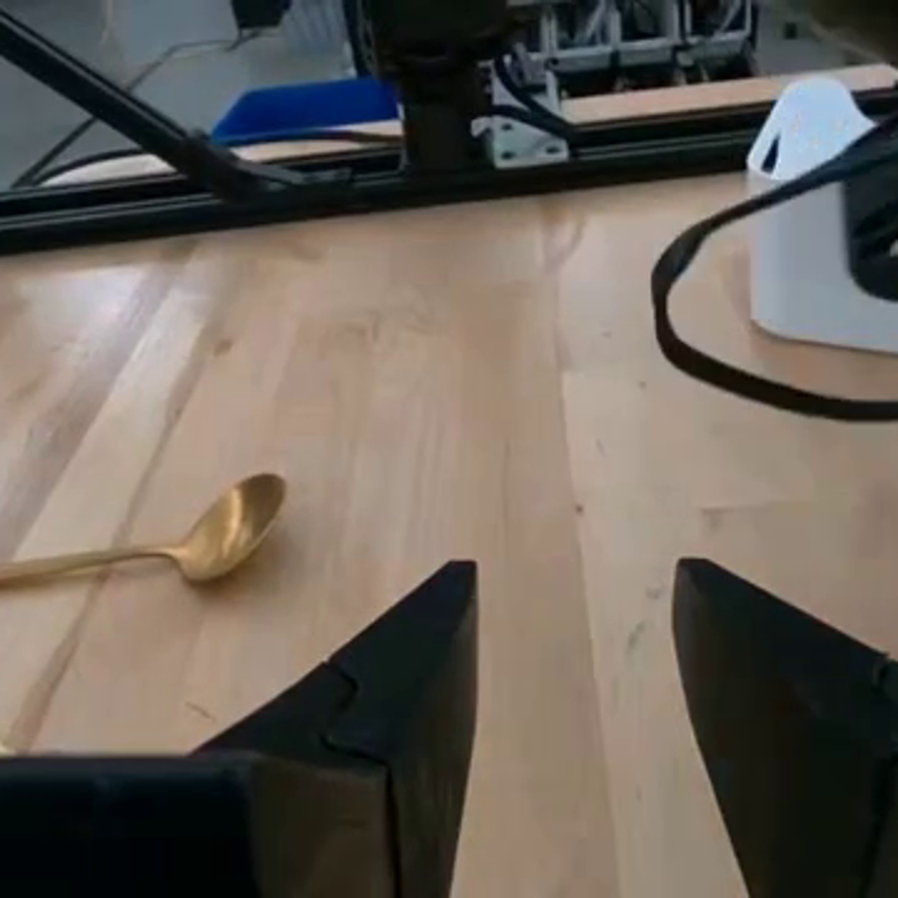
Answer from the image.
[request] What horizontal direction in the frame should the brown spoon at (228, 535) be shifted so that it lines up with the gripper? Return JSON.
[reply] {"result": "right"}
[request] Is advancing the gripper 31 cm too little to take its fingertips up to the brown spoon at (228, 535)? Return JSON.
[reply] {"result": false}
